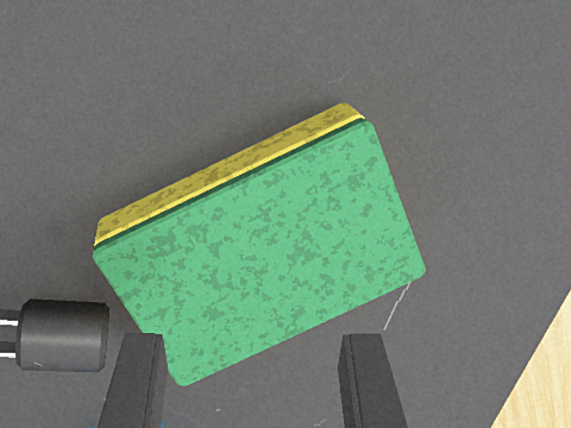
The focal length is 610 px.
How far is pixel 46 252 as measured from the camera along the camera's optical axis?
198 mm

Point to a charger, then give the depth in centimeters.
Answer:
(48, 334), 18.9 centimeters

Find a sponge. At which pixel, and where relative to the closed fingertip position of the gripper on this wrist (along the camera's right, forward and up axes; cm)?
(262, 244), offset (0.0, 5.4, 2.0)

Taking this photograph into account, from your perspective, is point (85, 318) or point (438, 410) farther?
point (438, 410)

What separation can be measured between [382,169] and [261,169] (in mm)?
36

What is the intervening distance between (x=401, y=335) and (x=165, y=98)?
130 millimetres

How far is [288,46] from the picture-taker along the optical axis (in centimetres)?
18.6

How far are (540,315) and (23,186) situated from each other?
7.95 inches

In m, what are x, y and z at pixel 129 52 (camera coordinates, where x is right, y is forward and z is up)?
(-0.046, 0.177, 0.047)

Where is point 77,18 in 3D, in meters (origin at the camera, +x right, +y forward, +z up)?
(-0.059, 0.170, 0.056)

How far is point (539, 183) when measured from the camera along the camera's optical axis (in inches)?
8.87

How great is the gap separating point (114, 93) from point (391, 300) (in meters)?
0.13

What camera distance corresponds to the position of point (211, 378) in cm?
23.2

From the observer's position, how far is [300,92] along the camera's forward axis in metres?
0.19

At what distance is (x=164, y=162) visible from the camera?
0.634 feet

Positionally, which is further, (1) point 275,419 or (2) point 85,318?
(1) point 275,419

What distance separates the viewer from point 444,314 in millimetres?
242

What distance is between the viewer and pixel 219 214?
178mm
